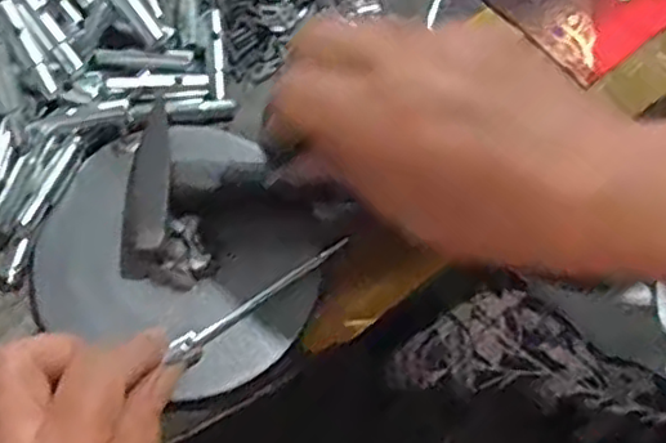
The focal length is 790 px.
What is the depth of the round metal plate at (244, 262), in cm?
34.7
